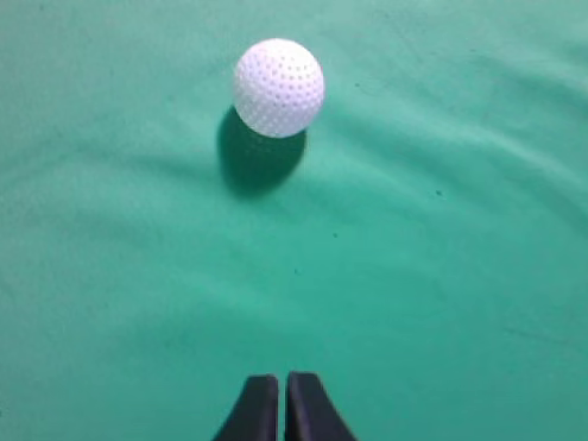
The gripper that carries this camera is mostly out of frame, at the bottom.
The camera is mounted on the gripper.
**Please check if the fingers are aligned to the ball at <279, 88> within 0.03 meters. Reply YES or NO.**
NO

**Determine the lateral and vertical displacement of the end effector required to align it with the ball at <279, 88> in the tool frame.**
left by 0.002 meters, then up by 0.054 meters

